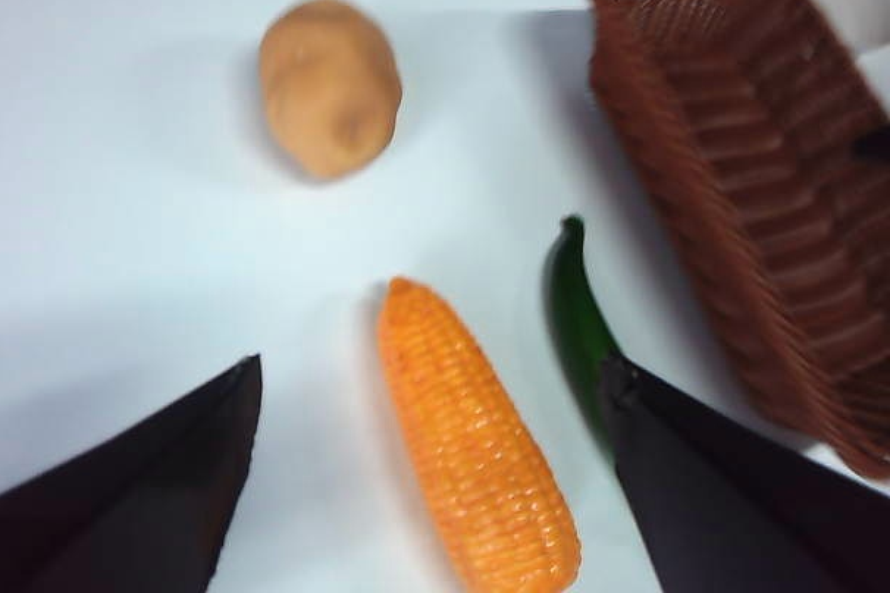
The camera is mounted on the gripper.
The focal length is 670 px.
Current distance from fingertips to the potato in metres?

Approx. 0.182 m.

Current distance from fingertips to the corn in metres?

Approx. 0.113 m.

